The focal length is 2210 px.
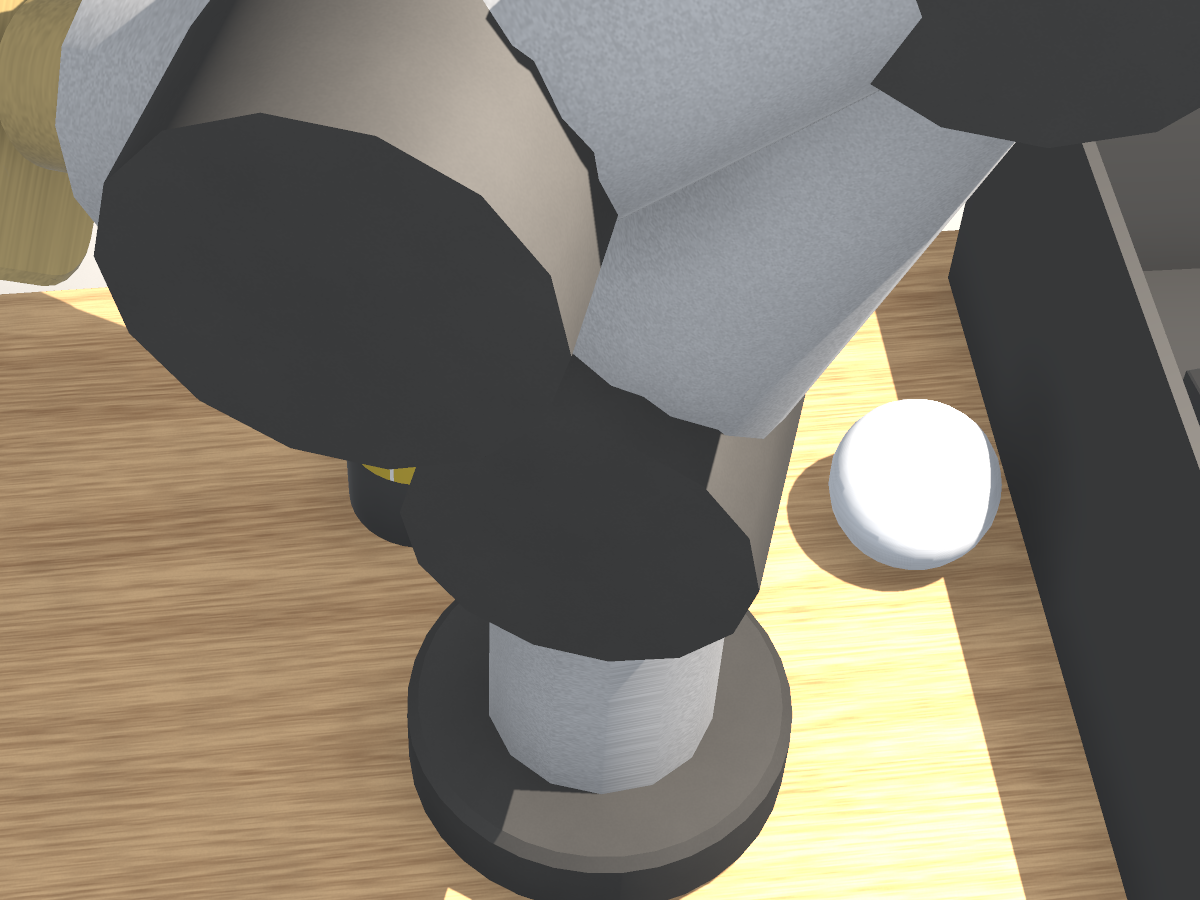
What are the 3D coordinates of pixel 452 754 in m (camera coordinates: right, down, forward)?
(-0.052, 0.107, 0.773)

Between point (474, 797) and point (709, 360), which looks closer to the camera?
point (709, 360)

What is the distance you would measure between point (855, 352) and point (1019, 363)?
91 millimetres

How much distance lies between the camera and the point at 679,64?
46.1cm

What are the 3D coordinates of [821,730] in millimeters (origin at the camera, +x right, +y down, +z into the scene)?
(83, 105, 827)

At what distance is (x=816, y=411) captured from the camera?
36.51 inches

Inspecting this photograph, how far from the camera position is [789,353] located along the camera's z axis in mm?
581

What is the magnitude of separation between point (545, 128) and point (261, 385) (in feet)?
0.300

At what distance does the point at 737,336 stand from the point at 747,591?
0.290 feet

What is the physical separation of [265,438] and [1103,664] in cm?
34.7

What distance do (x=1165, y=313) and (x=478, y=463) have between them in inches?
18.01

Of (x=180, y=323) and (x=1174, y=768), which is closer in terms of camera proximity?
(x=180, y=323)

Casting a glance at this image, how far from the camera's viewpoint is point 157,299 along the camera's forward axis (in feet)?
1.581

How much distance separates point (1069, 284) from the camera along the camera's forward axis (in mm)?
811

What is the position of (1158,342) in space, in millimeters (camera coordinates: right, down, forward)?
(184, -35, 728)

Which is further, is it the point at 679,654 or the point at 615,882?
the point at 615,882

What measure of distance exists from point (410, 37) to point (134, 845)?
0.424 m

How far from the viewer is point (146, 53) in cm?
49.3

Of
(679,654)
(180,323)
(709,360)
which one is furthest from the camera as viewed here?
(679,654)

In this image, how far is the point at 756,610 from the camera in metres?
0.861

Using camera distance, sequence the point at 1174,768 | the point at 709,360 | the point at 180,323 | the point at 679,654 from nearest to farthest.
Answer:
the point at 180,323
the point at 709,360
the point at 679,654
the point at 1174,768

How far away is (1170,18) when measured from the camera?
1.473 ft

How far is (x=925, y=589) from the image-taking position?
0.871 m
